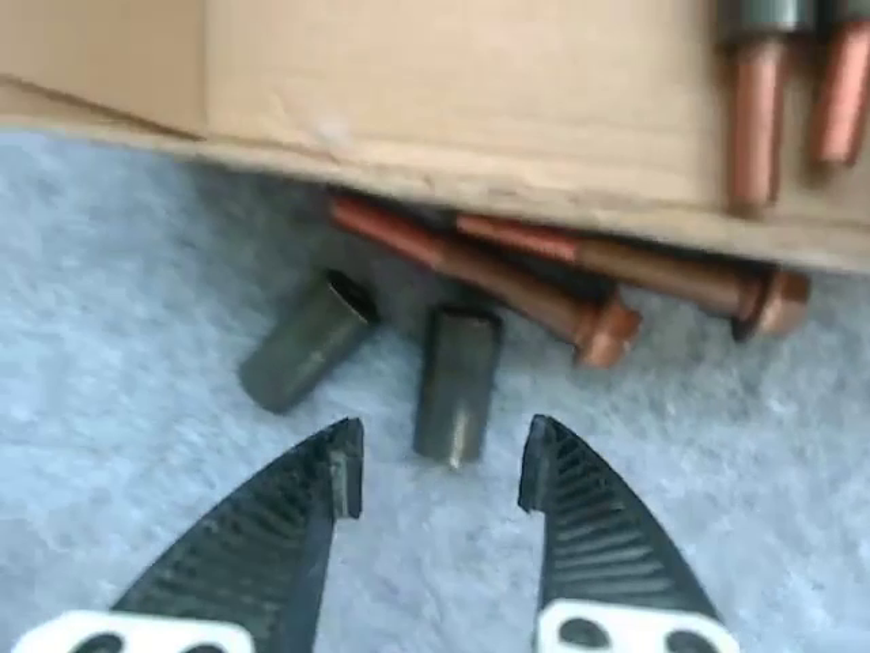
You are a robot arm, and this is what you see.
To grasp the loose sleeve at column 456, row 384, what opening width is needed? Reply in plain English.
The estimated width of the loose sleeve at column 456, row 384 is 0.018 m.

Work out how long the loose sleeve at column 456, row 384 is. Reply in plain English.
The longest measurement of the loose sleeve at column 456, row 384 is around 0.041 m.

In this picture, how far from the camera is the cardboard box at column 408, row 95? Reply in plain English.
The cardboard box at column 408, row 95 lies at roughly 0.144 m from the camera.

